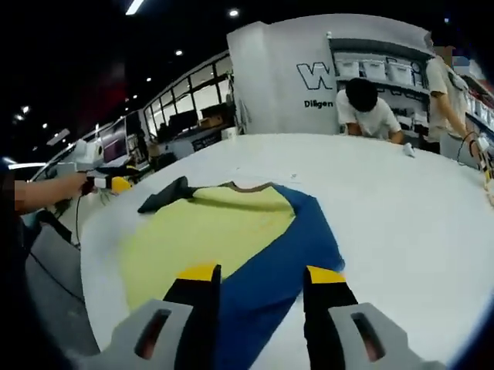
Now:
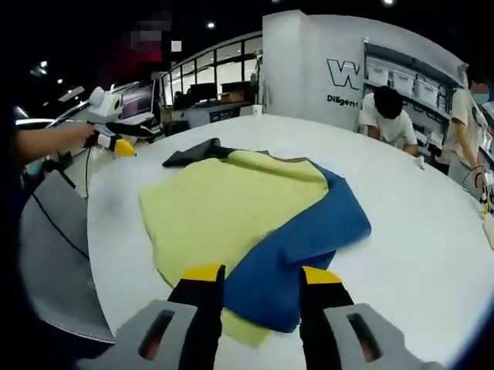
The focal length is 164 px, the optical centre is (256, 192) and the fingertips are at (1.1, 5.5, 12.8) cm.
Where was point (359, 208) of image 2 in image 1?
[329, 234]
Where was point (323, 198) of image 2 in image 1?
[288, 228]
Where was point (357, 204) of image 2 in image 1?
[328, 229]
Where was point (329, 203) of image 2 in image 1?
[295, 232]
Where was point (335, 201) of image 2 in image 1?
[301, 230]
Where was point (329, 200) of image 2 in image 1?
[295, 230]
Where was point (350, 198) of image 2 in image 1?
[320, 223]
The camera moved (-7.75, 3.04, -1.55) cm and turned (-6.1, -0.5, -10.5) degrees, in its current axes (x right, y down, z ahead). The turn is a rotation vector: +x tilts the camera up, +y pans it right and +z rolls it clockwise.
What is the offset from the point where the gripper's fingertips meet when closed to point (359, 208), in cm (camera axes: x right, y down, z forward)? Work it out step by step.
In image 1: (329, 234)
Lens distortion: too large to triangulate
Depth by eye ≈ 24.6 cm
Right of the camera ≈ 18.0 cm
Down from the camera ≈ 2.8 cm
Offset = (right, down, depth) - fingertips = (18.0, 2.8, 24.6) - (1.1, 5.5, 12.8) = (16.9, -2.7, 11.8) cm
Is that point where the fingertips would close? no
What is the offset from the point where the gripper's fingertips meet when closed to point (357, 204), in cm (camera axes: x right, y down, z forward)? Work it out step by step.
In image 1: (328, 229)
Lens distortion: too large to triangulate
Depth by eye ≈ 25.7 cm
Right of the camera ≈ 18.4 cm
Down from the camera ≈ 2.2 cm
Offset = (right, down, depth) - fingertips = (18.4, 2.2, 25.7) - (1.1, 5.5, 12.8) = (17.3, -3.3, 12.9) cm
Is that point where the fingertips would close? no
